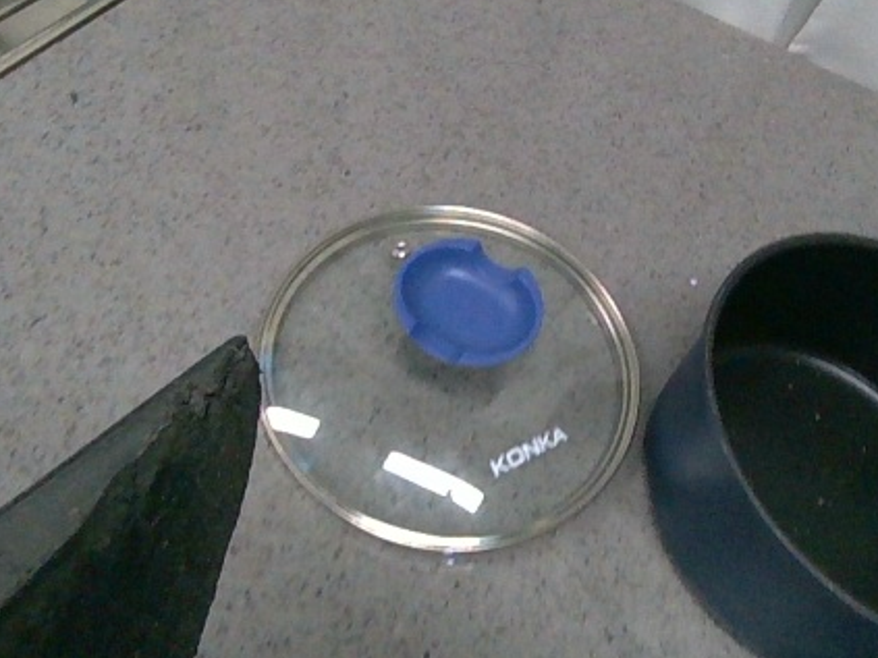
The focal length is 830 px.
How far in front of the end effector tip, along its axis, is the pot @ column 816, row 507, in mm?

172

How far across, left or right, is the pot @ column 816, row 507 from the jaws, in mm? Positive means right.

+120

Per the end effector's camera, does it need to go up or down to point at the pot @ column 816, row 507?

down

